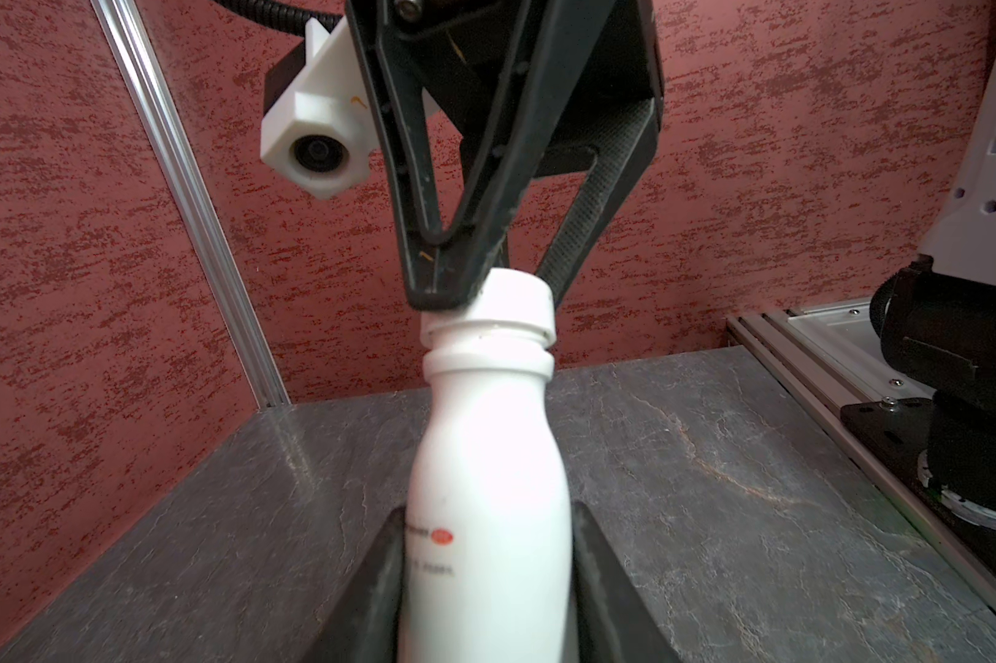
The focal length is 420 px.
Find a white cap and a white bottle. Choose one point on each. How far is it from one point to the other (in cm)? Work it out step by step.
White cap: pixel (513, 301), depth ≈ 8.6 cm
White bottle: pixel (489, 531), depth ≈ 7.1 cm
Difference across the image ≈ 3.7 cm
Depth difference = 8.6 − 7.1 = 1.5 cm
Distance = √(difference across the image² + depth difference²) = √(3.7² + 1.5²) = 4.0 cm
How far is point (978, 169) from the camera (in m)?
0.226
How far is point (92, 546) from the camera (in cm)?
44.4
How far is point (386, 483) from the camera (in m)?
0.429
